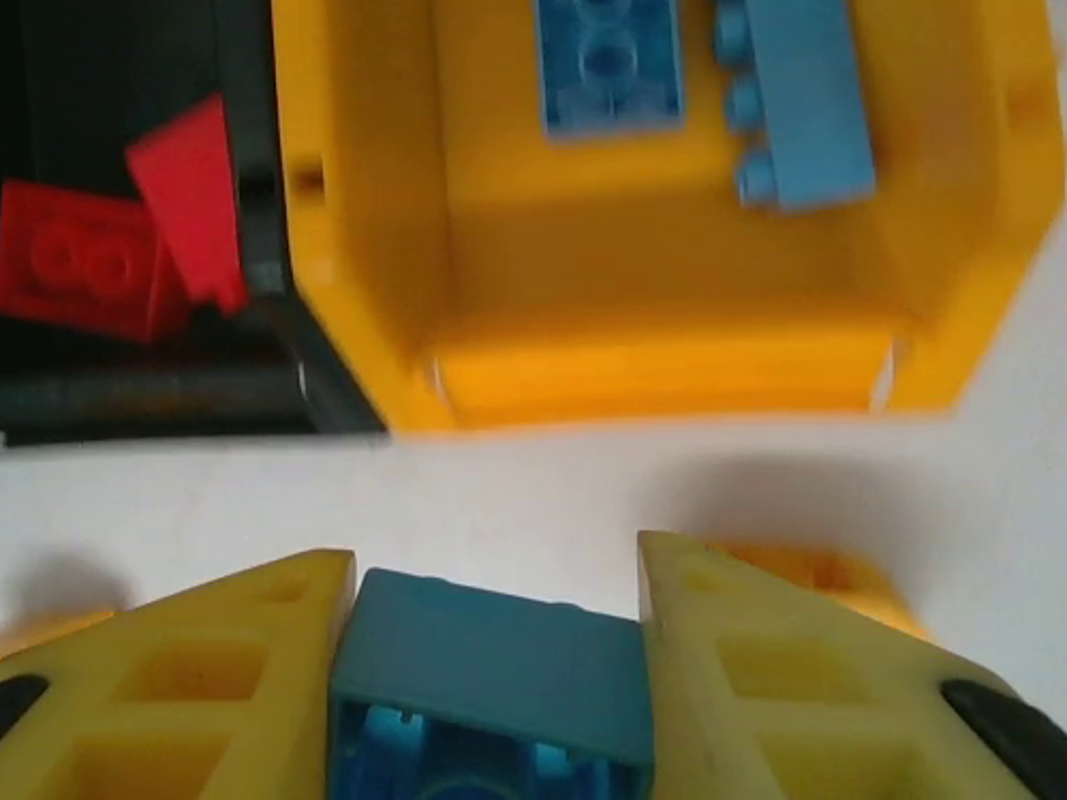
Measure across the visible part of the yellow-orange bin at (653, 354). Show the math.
Real size ≈ 12.3 cm
Edges: (279, 107), (1056, 70)
Size in the image = √((1056 − 279)² + (107 − 70)²) = 778 px
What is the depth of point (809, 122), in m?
0.17
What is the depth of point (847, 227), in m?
0.20
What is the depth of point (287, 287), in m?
0.15
